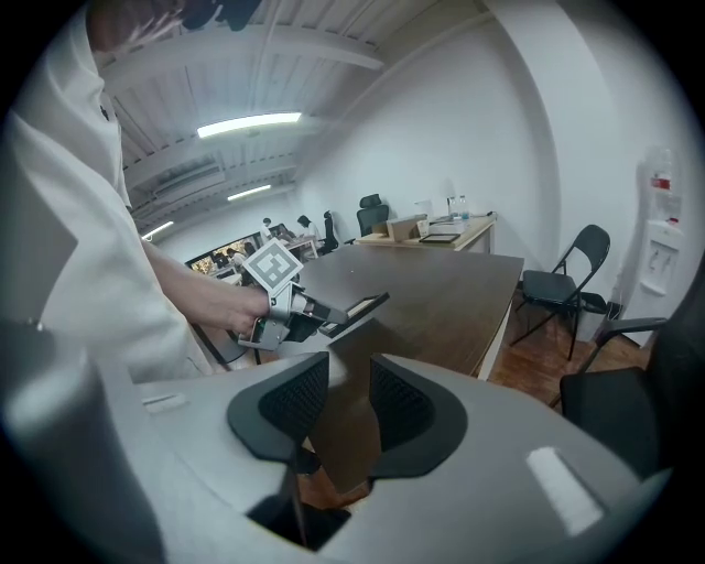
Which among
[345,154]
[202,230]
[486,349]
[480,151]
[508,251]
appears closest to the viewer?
[486,349]

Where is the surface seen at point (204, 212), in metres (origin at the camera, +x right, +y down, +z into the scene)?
(-4.291, -1.978, 3.634)

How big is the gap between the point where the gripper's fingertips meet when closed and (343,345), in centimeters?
26.9

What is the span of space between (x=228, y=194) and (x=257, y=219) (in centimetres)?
116.5

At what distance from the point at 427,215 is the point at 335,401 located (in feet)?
4.838

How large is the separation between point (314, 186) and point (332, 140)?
1240mm

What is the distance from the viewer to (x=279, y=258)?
8.99 inches

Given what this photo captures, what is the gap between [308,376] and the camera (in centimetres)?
8.2

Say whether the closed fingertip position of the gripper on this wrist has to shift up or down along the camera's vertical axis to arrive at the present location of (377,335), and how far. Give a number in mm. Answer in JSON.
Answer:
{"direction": "down", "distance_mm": 69}

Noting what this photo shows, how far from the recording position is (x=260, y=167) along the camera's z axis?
325.2 centimetres

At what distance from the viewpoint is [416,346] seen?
30.2 cm

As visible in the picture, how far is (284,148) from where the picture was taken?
2956 mm

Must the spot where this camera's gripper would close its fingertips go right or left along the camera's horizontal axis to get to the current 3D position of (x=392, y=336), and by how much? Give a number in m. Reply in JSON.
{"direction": "right", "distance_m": 0.090}

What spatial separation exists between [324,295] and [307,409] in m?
0.540

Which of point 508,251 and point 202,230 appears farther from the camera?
point 202,230

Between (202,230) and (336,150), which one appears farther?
(202,230)

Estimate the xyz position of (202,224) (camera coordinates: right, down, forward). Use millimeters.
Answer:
(-4372, -1636, 3688)

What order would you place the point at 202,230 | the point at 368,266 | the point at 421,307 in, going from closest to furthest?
the point at 421,307, the point at 368,266, the point at 202,230

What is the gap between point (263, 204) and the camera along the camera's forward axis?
4.397 meters

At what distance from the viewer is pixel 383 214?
2.102 metres

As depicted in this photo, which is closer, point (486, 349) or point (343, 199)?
point (486, 349)

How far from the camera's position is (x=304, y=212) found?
4.510m

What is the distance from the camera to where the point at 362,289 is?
1.908 feet

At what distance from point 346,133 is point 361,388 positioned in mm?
2965

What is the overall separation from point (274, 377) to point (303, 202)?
4923 mm

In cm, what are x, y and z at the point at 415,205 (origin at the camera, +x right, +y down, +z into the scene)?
(52.4, -63.8, 129.3)

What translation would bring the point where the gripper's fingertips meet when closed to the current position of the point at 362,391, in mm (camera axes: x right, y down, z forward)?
(22, 131, 140)
